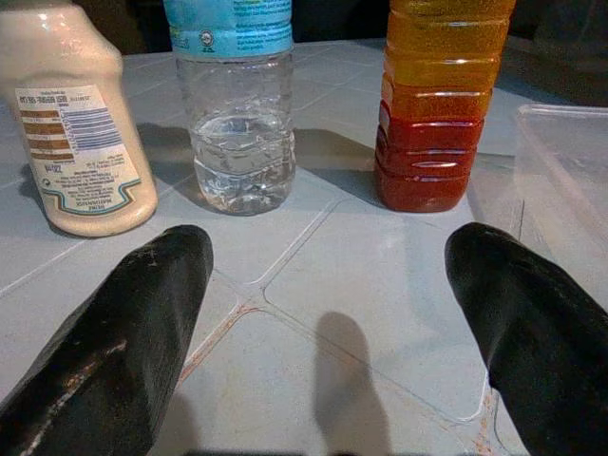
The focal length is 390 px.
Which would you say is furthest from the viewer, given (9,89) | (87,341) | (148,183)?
(148,183)

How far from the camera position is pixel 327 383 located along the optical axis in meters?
0.14

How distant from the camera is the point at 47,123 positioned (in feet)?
0.58

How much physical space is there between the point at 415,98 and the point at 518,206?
100 millimetres

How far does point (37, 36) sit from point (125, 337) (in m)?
0.16

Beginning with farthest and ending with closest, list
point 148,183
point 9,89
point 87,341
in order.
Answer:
1. point 148,183
2. point 9,89
3. point 87,341

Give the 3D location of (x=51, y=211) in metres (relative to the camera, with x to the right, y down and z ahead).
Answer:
(-0.137, -0.009, 0.205)

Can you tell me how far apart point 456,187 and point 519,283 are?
6.56 inches

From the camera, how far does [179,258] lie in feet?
0.27

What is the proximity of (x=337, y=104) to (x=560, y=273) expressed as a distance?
14.22 inches

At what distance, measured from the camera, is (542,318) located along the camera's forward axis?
65 millimetres

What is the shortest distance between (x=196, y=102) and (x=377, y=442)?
0.564ft

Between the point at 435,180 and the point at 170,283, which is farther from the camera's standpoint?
the point at 435,180

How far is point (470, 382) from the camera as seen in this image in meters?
0.14

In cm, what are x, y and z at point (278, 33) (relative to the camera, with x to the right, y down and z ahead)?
(-1.4, -9.3, 18.5)

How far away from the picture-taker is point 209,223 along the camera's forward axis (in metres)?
0.23

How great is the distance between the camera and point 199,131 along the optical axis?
20.7 cm

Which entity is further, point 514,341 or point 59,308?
point 59,308

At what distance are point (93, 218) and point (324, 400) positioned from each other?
0.15m

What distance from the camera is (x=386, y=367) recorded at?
14.8 centimetres

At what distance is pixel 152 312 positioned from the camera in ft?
0.22

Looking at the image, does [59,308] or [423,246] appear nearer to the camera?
[59,308]

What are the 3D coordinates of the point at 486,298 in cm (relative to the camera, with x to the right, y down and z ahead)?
(3.8, 1.5, 8.2)
